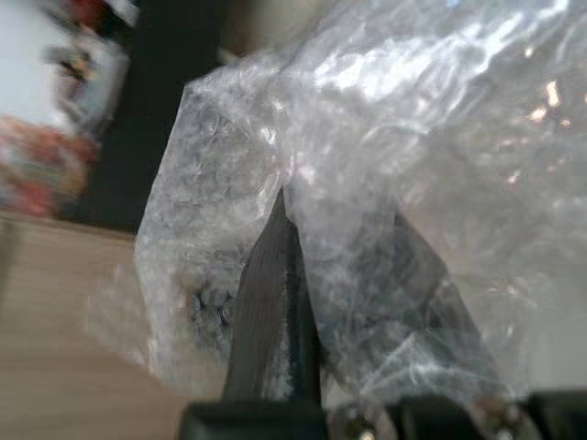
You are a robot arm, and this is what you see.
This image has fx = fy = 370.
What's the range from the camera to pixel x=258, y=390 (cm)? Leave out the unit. 11.0
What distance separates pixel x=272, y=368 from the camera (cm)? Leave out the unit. 10.9
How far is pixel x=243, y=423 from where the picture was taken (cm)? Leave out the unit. 7.1
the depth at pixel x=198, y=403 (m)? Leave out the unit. 0.077
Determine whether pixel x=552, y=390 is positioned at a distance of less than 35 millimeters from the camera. No
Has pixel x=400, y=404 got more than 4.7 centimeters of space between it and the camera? Yes
